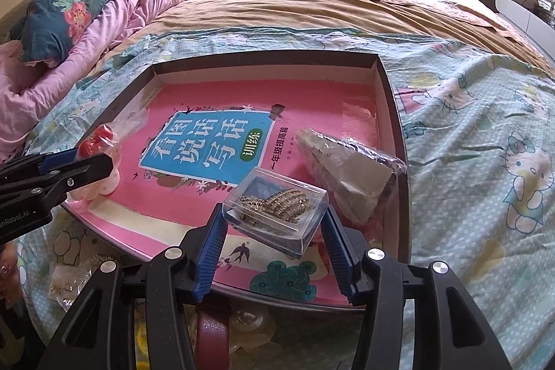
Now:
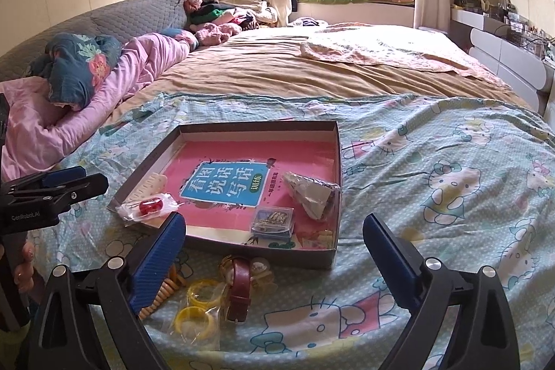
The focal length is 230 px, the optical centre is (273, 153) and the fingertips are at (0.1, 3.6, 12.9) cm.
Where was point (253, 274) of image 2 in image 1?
[237, 335]
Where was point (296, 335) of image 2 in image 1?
out of view
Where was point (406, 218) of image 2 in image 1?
[488, 222]
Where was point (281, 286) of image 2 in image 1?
[288, 345]
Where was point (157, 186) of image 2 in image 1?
[114, 150]
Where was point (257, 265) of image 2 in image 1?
[246, 316]
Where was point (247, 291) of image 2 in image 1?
[224, 366]
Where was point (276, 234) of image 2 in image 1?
[279, 242]
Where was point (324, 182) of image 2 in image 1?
[376, 154]
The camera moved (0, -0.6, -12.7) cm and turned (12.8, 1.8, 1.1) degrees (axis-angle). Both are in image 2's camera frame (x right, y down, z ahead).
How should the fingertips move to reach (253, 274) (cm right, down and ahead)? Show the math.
In image 1: (237, 335)
Lens distortion: too large to triangulate
Depth by eye ~ 18.6 cm
Right of the camera ~ -1.8 cm
Down from the camera ~ 11.0 cm
Offset = (right, down, depth) - fingertips = (-1.8, 11.0, 18.6) - (0.1, 3.6, 12.9) = (-1.9, 7.4, 5.7) cm
Is that point where the fingertips would close? no
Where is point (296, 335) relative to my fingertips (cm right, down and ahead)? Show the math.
In image 1: out of view, so can't triangulate
Depth by eye ~ 14.8 cm
Right of the camera ~ 1.9 cm
Down from the camera ~ 15.5 cm
Offset = (right, down, depth) - fingertips = (1.9, 15.5, 14.8) - (0.1, 3.6, 12.9) = (1.8, 11.9, 1.9) cm
Is that point where the fingertips would close? no
